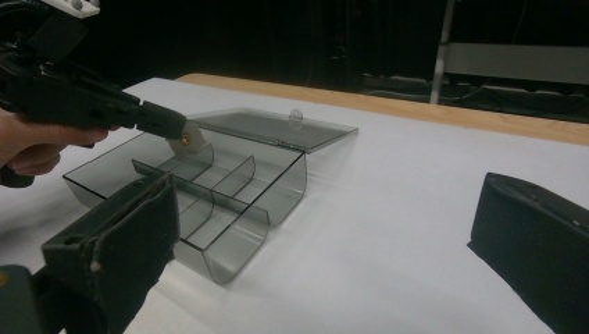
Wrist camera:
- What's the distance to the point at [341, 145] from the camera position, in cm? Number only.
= 35
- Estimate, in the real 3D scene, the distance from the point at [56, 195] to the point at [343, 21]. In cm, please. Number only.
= 178
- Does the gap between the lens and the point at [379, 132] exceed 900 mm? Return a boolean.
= false
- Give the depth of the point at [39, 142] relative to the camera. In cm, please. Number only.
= 23
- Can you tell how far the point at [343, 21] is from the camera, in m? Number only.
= 1.77
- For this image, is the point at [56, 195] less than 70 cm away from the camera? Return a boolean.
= true
